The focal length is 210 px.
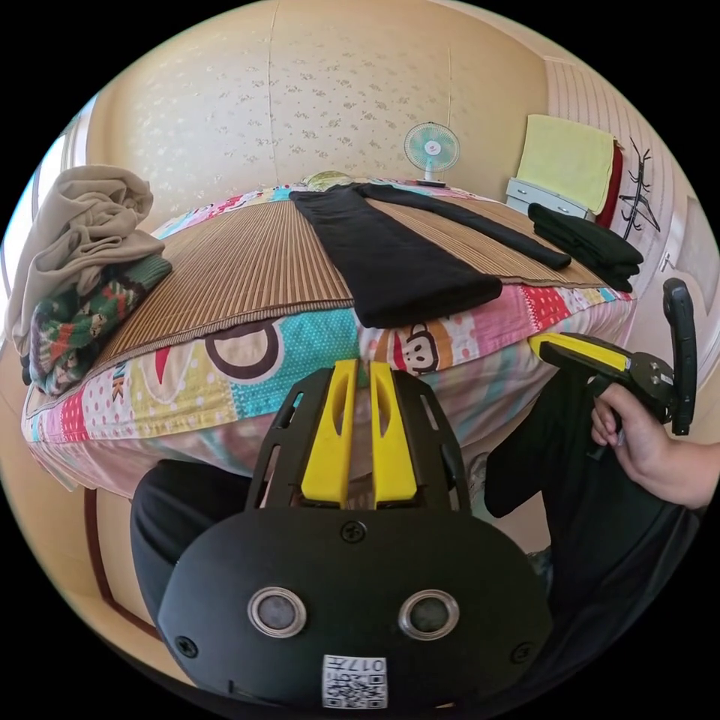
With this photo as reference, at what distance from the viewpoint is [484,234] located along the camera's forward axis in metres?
0.429

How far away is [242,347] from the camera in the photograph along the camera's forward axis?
174mm

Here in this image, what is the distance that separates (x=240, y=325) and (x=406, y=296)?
6.24 inches

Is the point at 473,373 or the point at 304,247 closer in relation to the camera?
the point at 473,373

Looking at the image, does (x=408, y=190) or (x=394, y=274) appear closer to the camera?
(x=394, y=274)

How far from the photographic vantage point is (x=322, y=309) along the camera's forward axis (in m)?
0.201

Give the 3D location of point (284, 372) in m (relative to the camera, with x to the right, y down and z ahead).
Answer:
(-0.067, 0.004, 0.177)

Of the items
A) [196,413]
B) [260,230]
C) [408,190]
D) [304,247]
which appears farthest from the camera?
[408,190]

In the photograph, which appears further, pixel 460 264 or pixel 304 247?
pixel 304 247

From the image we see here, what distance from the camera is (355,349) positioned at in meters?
0.191

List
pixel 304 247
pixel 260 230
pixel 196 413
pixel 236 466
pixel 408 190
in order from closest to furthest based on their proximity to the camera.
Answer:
pixel 196 413, pixel 236 466, pixel 304 247, pixel 260 230, pixel 408 190

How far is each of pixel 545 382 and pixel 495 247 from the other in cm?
29.1

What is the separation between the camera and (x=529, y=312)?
0.232 meters

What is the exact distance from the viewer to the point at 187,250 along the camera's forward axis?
38.4cm

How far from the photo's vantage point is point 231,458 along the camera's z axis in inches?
7.52

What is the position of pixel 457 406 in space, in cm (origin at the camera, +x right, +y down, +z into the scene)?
(12.1, 5.0, 24.8)

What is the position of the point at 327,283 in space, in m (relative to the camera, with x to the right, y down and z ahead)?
(-0.040, -0.097, 0.233)

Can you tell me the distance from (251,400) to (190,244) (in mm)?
596

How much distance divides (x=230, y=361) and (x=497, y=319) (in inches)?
11.33

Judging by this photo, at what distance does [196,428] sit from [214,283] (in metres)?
0.203

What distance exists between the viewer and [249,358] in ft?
0.564

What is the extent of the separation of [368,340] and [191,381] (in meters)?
0.172

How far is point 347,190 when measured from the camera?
670 millimetres
